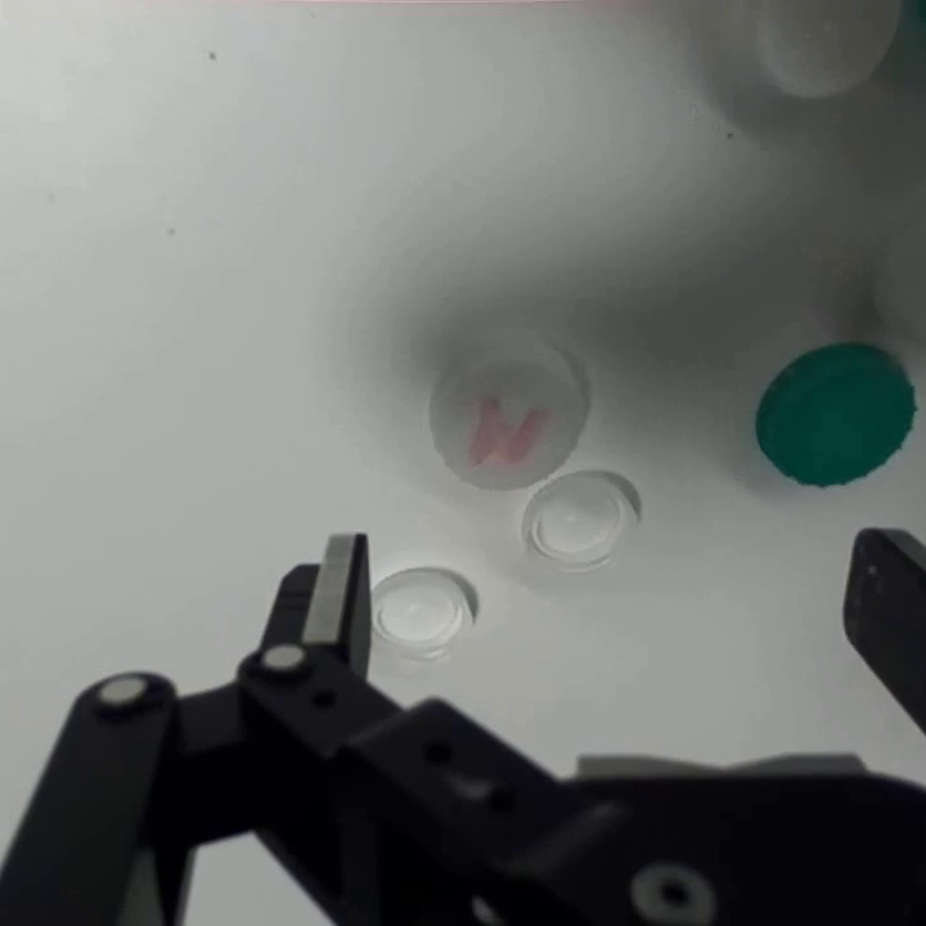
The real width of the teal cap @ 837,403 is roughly 3.9 centimetres.
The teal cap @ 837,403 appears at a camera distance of 22.7 centimetres.
